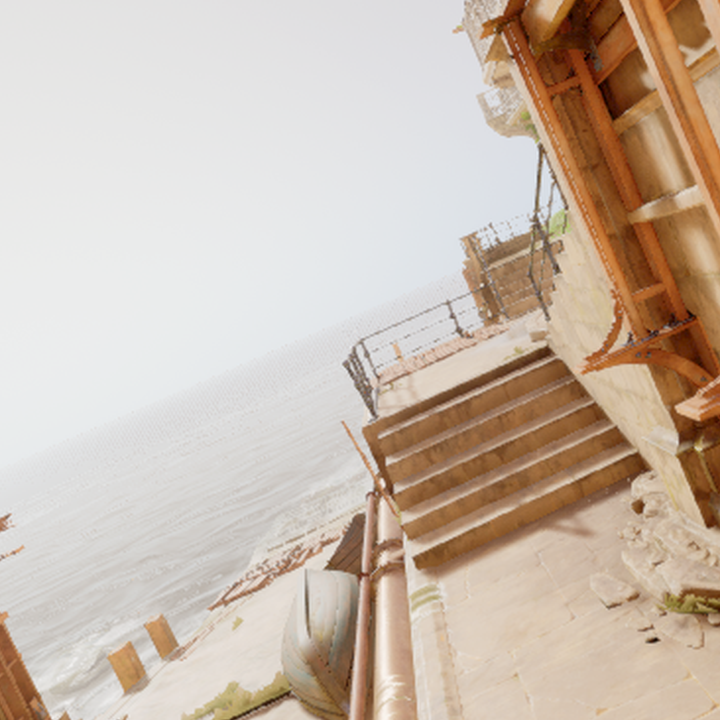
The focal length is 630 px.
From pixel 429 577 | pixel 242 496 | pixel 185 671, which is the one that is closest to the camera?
pixel 429 577

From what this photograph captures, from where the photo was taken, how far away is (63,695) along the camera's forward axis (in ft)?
80.5

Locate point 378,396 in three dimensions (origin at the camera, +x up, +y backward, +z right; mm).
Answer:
(-636, -11893, 423)

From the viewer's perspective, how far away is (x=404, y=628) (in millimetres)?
7944

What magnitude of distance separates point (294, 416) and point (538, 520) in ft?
239

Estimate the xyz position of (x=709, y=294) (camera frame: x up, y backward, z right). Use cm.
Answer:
(47, -414, 248)

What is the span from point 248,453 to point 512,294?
53.4 m

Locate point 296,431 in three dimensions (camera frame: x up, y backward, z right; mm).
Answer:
(-6946, -65631, -5948)

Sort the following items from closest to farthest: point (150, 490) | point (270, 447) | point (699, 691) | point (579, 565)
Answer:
1. point (699, 691)
2. point (579, 565)
3. point (270, 447)
4. point (150, 490)

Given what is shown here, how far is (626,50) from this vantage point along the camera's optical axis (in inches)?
148

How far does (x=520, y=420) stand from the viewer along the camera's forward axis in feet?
27.9

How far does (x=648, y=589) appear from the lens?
16.2 feet

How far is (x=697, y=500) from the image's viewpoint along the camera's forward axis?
4784 millimetres

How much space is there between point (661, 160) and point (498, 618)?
4121mm

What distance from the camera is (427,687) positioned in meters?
5.22

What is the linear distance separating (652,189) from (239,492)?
46.6 metres

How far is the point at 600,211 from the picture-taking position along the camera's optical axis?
15.5ft

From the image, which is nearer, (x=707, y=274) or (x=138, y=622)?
(x=707, y=274)

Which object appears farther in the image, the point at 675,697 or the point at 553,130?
the point at 553,130

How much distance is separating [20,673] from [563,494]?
37.6ft

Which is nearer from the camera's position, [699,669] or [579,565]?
[699,669]

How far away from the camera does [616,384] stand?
6805 millimetres

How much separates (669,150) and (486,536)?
484 cm
